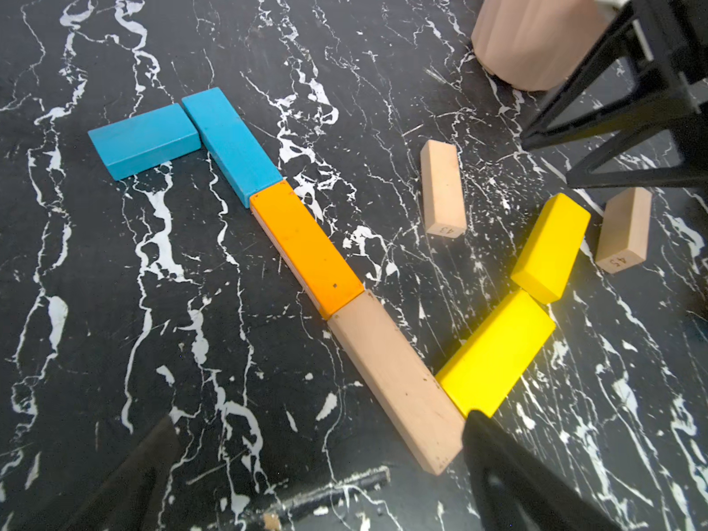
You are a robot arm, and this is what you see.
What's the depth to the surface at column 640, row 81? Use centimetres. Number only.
15.9
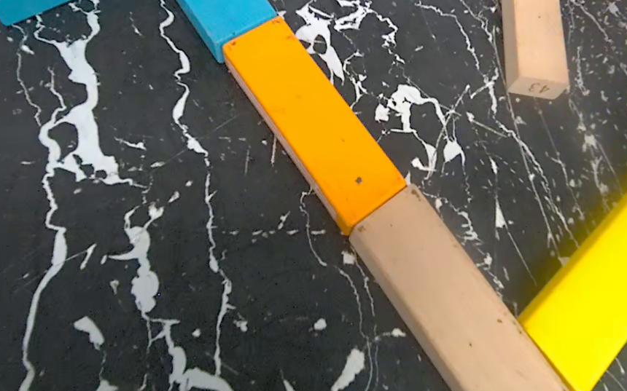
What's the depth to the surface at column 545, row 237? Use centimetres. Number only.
19.5
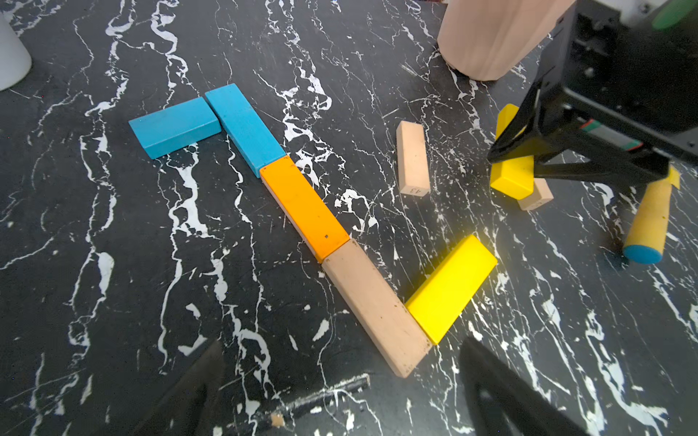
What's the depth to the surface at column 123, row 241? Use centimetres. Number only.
17.2
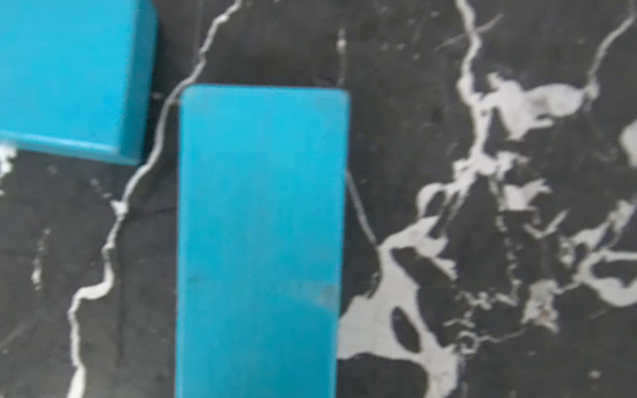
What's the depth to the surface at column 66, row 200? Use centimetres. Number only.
8.9
